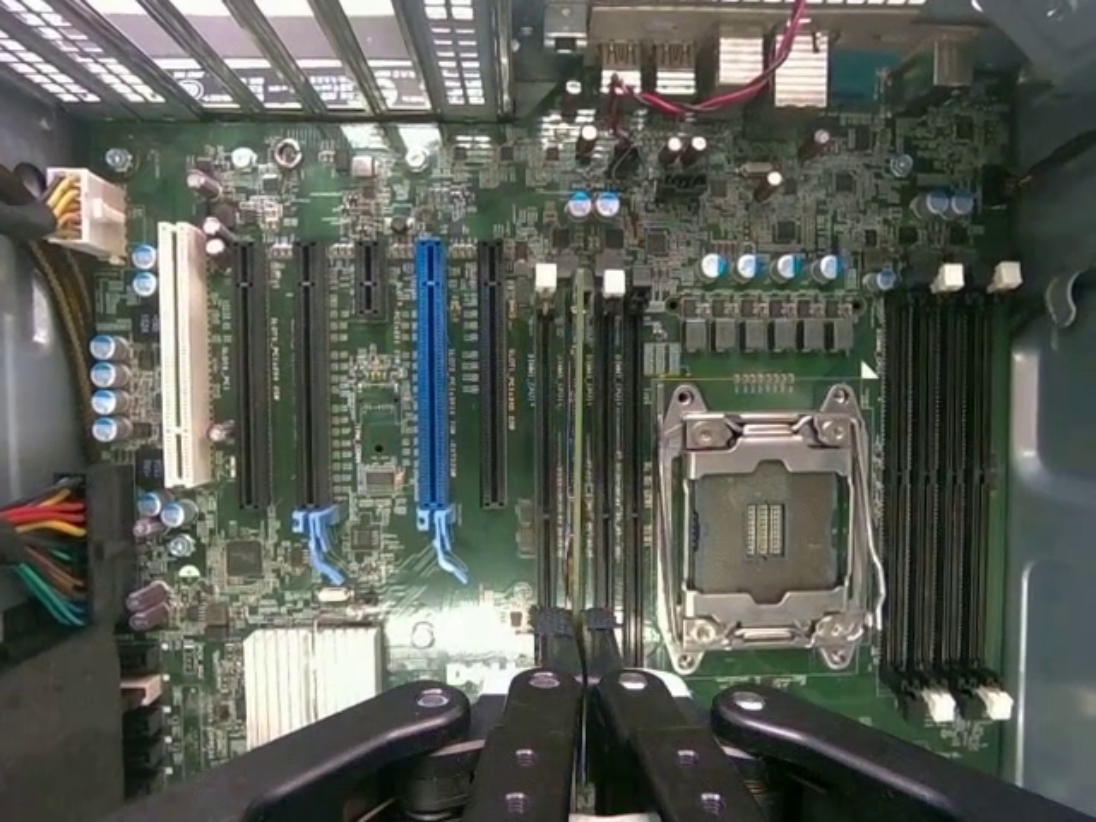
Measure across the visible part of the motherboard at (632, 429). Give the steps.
True size ≈ 31.8 cm
Opposite edges: (98, 436), (1006, 425)
Size in the image = sqrt((1006 - 98)^2 + (436 - 425)^2) = 908 px
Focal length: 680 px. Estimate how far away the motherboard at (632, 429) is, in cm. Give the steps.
Depth = focal length * true size / size in the image = 680 * 31.8 / 908 = 23.8 cm
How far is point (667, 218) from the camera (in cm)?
23.7
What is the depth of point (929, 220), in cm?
24.1
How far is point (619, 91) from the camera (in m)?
0.220
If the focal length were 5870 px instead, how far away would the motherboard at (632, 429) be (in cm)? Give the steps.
Depth = focal length * true size / size in the image = 5870 * 31.8 / 908 = 205.6 cm
